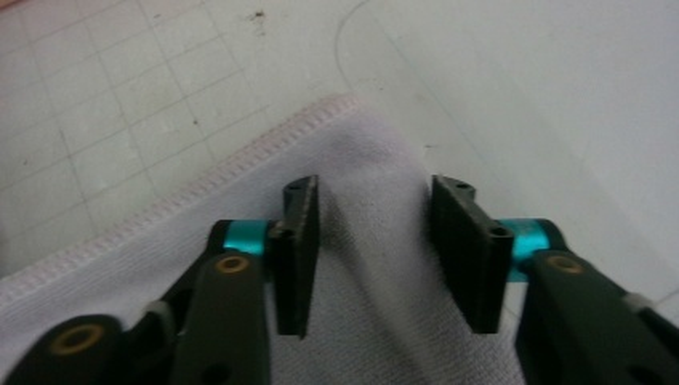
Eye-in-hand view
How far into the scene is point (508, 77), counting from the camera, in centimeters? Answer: 12.8 cm
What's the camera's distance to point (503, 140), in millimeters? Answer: 121 mm
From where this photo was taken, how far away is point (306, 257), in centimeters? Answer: 7.7 cm
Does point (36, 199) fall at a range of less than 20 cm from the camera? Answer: Yes
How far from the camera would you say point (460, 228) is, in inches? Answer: 3.1 in
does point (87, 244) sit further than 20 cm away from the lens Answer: No
